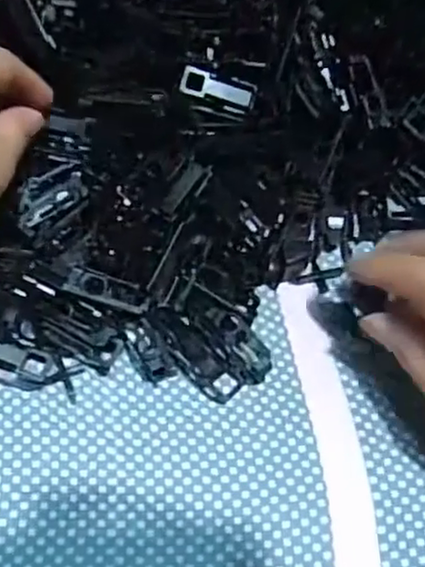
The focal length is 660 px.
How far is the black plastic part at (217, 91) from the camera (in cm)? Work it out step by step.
Edge pixels: (181, 77), (254, 99)
True size ≈ 3.9 cm
Size in the image = √((254 − 181)² + (99 − 77)²) = 76 px
Depth = focal length × true size ÷ size in the image = 660 × 3.9 ÷ 76 = 33.9 cm
